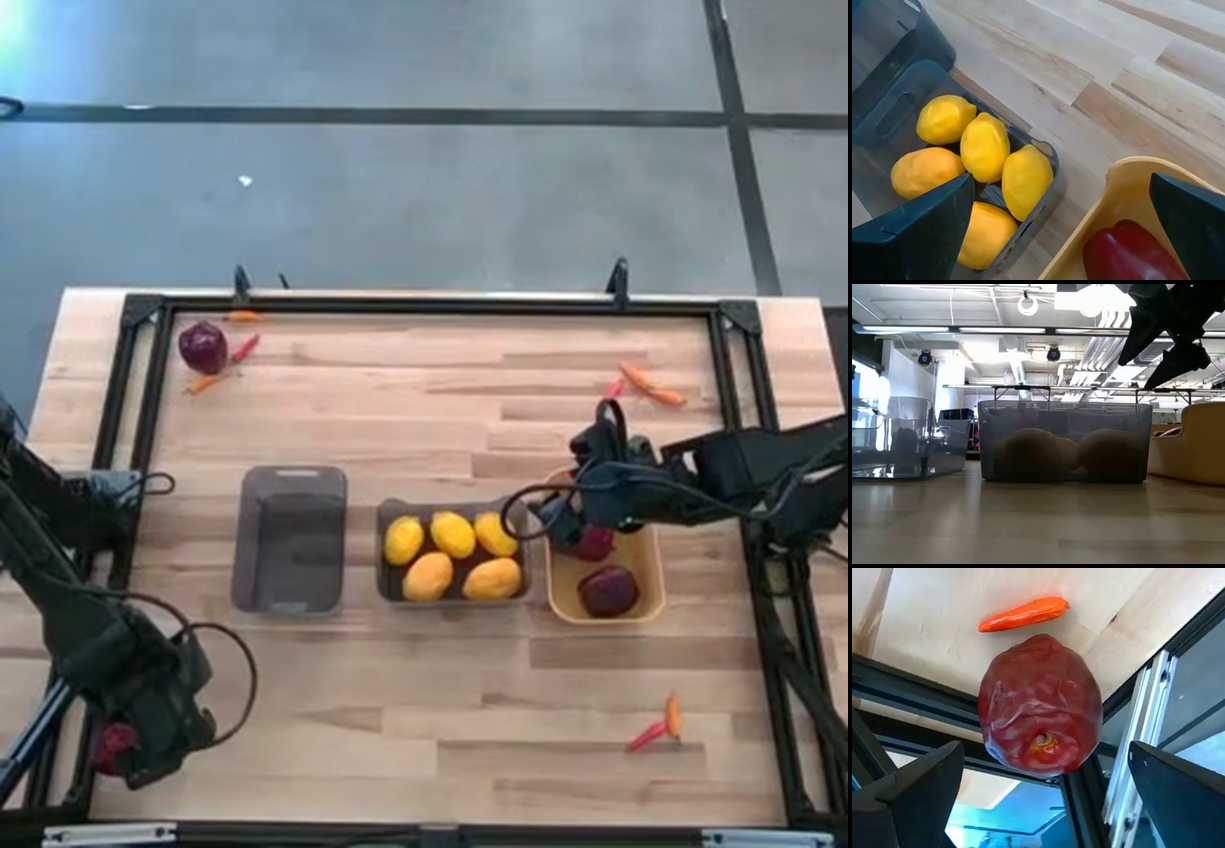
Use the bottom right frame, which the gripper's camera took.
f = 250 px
Measured in 3D, the distance from the orange pepper at 1024,613 to the dark red apple at 1040,704 is 68 millimetres.
From the lens, the dark red apple at 1040,704 is about 123 millimetres away.
The difference in camera distance, point 1085,819 minus the orange pepper at 1024,613, is 26 millimetres.
Seen from the camera, point 1058,749 lies at a depth of 132 millimetres.
The estimated distance from point 1198,677 to point 1085,819 is 165 millimetres.
The distance between the lens and point 882,781 is 67 millimetres.
Point 1173,675 sits 207 millimetres from the camera.
From the camera, point 1198,677 is more distant than point 1196,796 by 164 millimetres.
